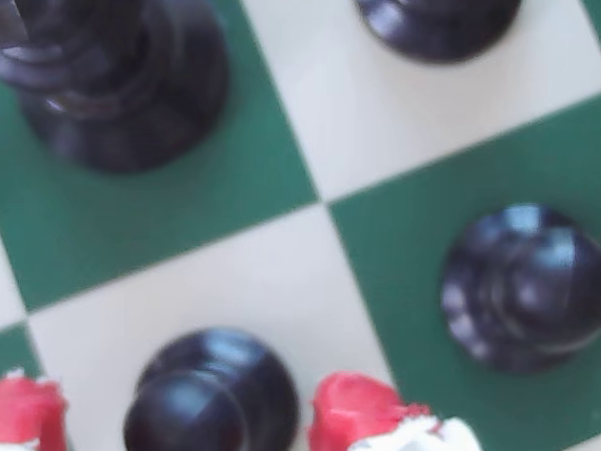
Query: Tell me the distance from the viewpoint to the black pawn seen at (210,411).
Result: 11.5 cm
